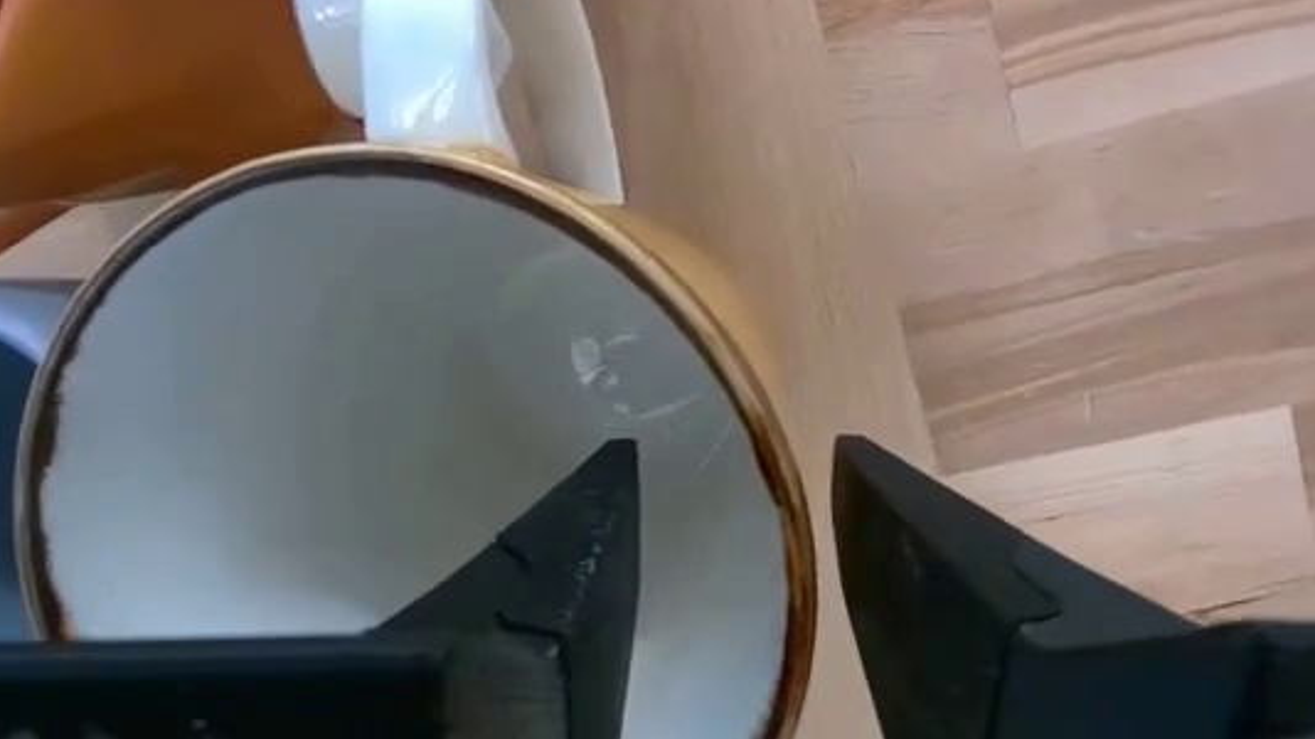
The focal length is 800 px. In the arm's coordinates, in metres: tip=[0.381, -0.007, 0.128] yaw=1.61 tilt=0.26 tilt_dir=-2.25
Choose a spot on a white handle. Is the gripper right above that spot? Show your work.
White handle: pixel (454, 28)
Spot straight below the gripper: (742, 474)
Error right in the picture ≈ -0.033 m
Error up in the picture ≈ 0.057 m
Picture right, in the arm's axes = (cos(yaw), sin(yaw)) = (cos(1.61), sin(1.61)) = (-0.039, 0.999)
Picture up, in the arm's axes = (-sin(yaw), cos(yaw)) = (-0.999, -0.039)
Move = error right × picture right + error up × picture up = -0.033 × (-0.039, 0.999) + 0.057 × (-0.999, -0.039) = (-0.056, -0.035) m
Goal = tip + move = (0.381, -0.007) + (-0.056, -0.035) = (0.325, -0.042) m
Length of the move = √((-0.056)² + (-0.035)²) = 0.066 m
Lined up (within 0.02 m)? 0.066 ≥ 0.02, so no
